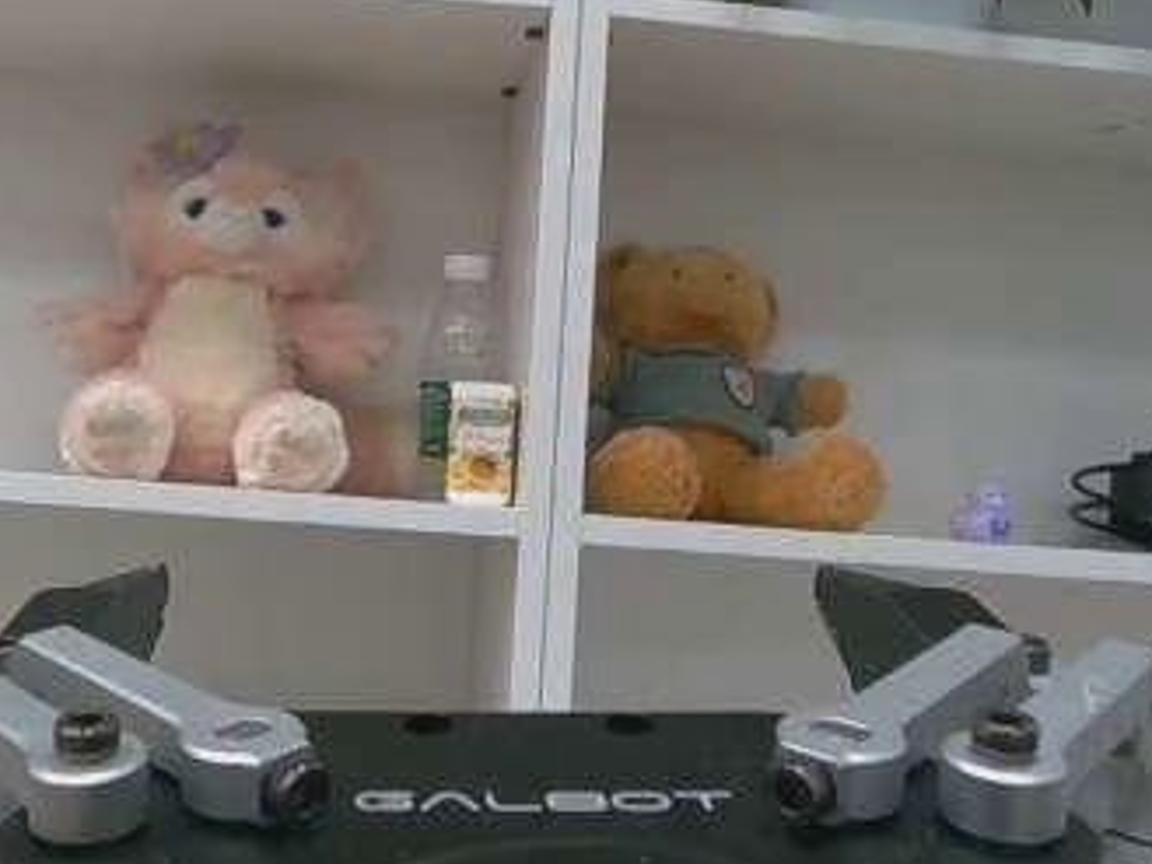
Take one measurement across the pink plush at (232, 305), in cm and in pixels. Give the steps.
Real span ≈ 19.5 cm
Endpoints: (104, 297), (376, 316)
Span in pixels = √((376 - 104)² + (316 - 297)²) = 273 px
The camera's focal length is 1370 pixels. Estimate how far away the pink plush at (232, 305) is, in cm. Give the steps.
Distance from the camera = focal length · real span / span in pixels = 1370 · 19.5 / 273 = 97.9 cm
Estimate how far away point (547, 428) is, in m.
0.866
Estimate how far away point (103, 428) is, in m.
0.853
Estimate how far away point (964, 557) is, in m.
0.875
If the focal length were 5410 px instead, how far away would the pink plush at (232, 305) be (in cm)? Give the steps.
Distance from the camera = focal length · real span / span in pixels = 5410 · 19.5 / 273 = 386.4 cm
